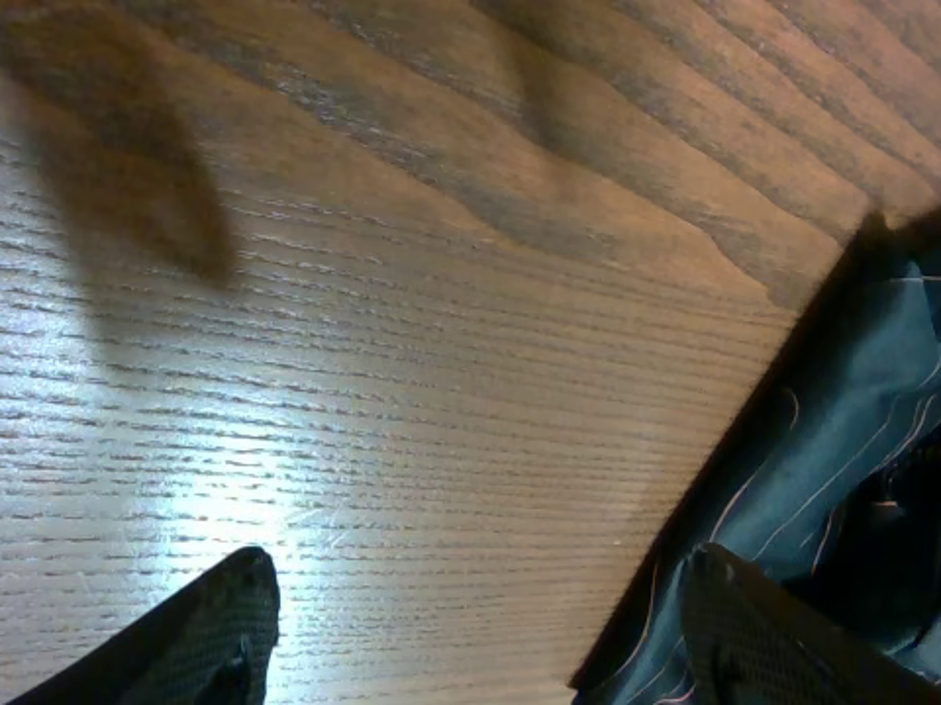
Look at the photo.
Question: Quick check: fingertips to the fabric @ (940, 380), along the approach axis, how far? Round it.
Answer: About 10 cm

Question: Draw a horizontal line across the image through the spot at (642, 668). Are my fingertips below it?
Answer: No

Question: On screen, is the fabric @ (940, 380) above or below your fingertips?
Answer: Above

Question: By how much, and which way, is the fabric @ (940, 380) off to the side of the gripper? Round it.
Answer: Right by 14 cm

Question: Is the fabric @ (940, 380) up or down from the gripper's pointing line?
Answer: Down

